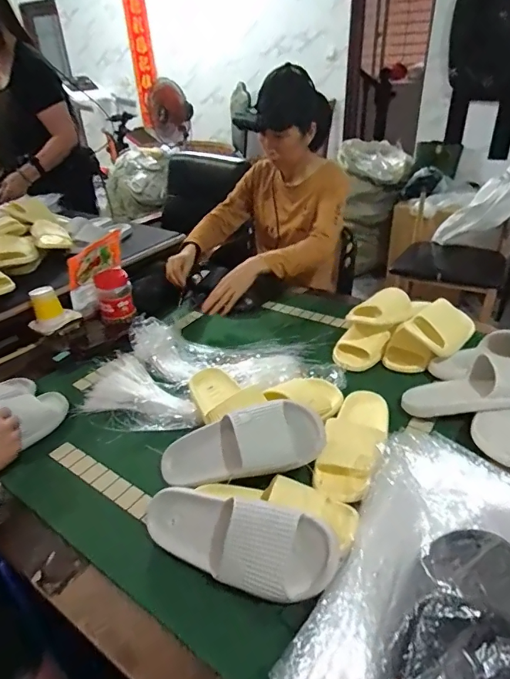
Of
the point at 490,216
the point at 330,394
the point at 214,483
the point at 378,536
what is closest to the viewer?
the point at 378,536

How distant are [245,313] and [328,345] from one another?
26.9 cm

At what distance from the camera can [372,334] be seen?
3.174 ft

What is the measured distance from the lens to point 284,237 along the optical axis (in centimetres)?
134.9

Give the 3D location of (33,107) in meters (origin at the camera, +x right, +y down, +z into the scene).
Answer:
(-0.887, -0.931, 1.766)

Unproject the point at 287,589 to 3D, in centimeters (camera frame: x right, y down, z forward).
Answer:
(3.7, 29.1, 51.0)

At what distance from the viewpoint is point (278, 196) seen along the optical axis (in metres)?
1.335

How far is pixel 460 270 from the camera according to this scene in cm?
212.6

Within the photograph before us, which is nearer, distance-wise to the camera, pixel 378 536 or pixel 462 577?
pixel 462 577

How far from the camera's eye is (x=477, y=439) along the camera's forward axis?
0.685 meters

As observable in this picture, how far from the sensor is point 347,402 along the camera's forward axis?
802 mm

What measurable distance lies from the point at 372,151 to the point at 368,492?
222.9 centimetres

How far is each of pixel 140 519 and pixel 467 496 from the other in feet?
1.500

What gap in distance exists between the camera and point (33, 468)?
74.6cm

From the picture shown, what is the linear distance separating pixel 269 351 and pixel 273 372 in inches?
4.30

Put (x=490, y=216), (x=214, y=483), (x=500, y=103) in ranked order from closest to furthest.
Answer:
(x=214, y=483) → (x=490, y=216) → (x=500, y=103)

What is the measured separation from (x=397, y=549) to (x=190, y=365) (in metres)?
0.542

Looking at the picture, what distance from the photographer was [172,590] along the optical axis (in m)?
0.562

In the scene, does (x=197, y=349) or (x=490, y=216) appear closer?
(x=197, y=349)

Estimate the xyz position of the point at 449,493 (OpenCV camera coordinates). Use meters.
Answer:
(0.256, 0.202, 0.578)

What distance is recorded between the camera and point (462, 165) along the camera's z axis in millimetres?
2216

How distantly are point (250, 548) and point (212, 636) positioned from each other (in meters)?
0.110

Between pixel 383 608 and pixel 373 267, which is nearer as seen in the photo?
pixel 383 608
